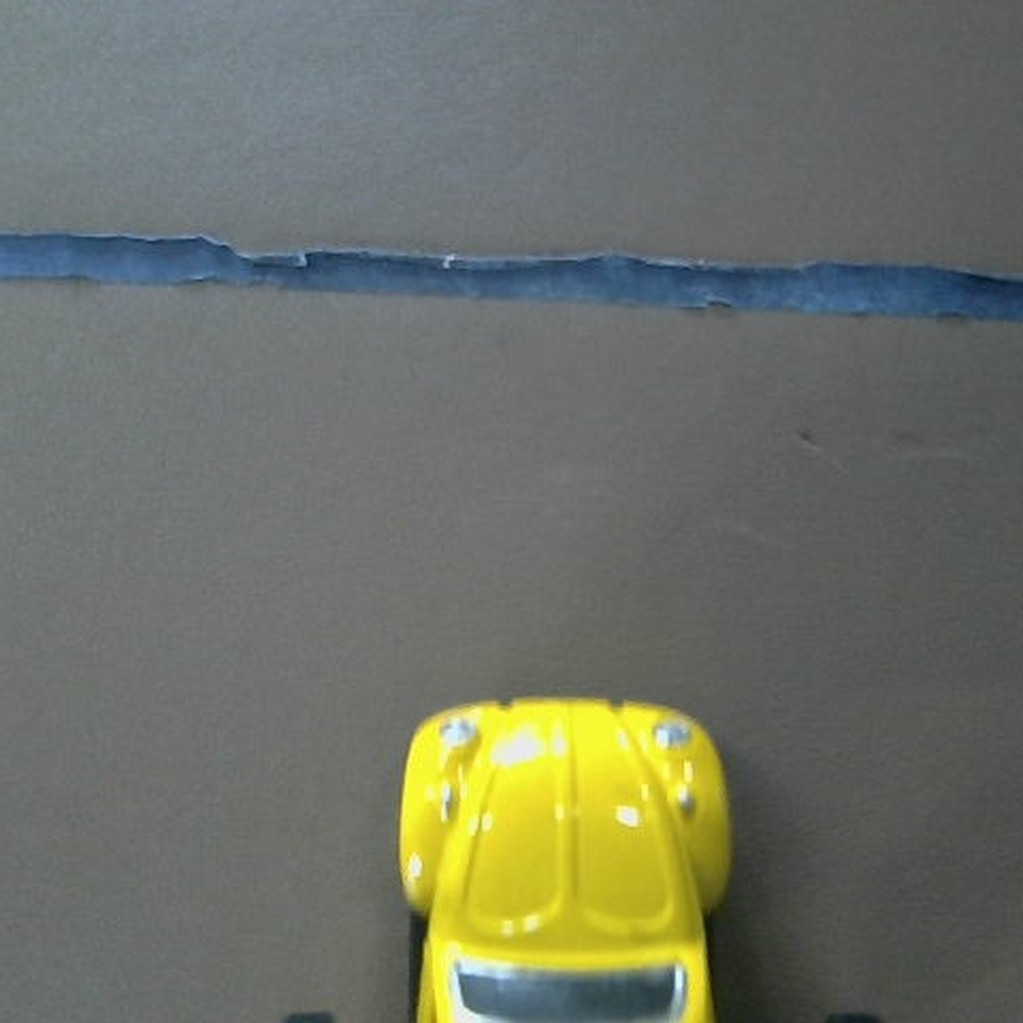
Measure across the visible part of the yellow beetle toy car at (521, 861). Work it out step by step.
Real size ~ 4.6 cm
Opposite edges: (401, 861), (729, 861)
Size in pixels = 729 - 401 = 328 px
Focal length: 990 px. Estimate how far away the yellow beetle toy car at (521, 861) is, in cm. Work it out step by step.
Depth = focal length * real size / size in pixels = 990 * 4.6 / 328 = 13.9 cm
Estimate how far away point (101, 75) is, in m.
0.187
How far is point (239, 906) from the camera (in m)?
0.161
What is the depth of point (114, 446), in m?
0.175
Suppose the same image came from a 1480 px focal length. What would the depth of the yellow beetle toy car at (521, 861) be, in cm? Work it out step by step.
Depth = focal length * real size / size in pixels = 1480 * 4.6 / 328 = 20.8 cm
